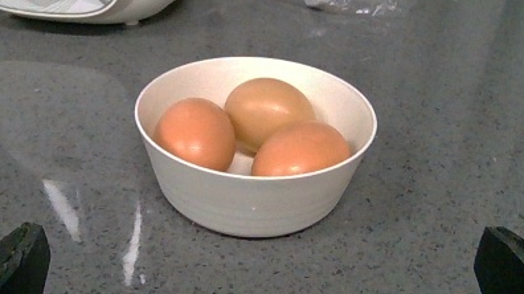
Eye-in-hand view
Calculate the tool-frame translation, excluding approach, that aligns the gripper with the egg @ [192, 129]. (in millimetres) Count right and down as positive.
-17, 63
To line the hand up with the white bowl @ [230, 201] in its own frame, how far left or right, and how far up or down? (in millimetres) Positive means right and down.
1, 74
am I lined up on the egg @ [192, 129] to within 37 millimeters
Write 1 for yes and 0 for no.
0
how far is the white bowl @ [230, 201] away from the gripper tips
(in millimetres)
128
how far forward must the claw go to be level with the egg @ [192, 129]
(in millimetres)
147
